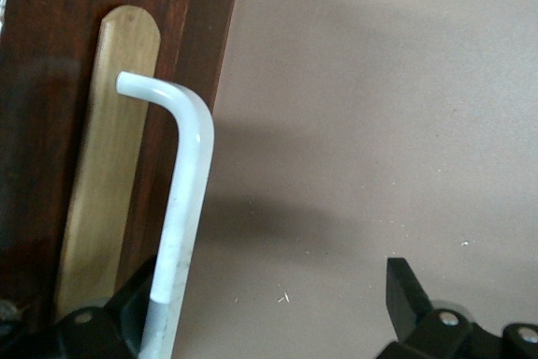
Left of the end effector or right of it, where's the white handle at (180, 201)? Should be left.
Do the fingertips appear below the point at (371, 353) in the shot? No.
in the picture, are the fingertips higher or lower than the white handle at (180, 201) The fingertips are lower in the picture.
